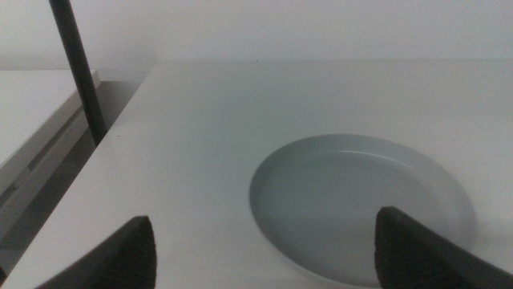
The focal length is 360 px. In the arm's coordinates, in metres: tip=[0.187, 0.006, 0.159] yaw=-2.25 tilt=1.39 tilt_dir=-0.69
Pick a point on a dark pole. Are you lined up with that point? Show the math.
Dark pole: pixel (93, 107)
Where the gripper would land if it went straight down: below the picture
Error right in the picture ≈ -0.196 m
Error up in the picture ≈ 0.311 m
Picture right, in the arm's axes = (cos(yaw), sin(yaw)) = (cos(-2.25), sin(-2.25)) = (-0.628, -0.778)
Picture up, in the arm's axes = (-sin(yaw), cos(yaw)) = (0.778, -0.628)
Move = error right * picture right + error up * picture up = -0.196 * (-0.628, -0.778) + 0.311 * (0.778, -0.628) = (0.365, -0.043) m
New position = tip + move = (0.187, 0.006) + (0.365, -0.043) = (0.552, -0.037) m
Distance to move = sqrt(0.365^2 + (-0.043)^2) = 0.368 m
Lined up (within 0.02 m)? 0.368 >= 0.02, so no
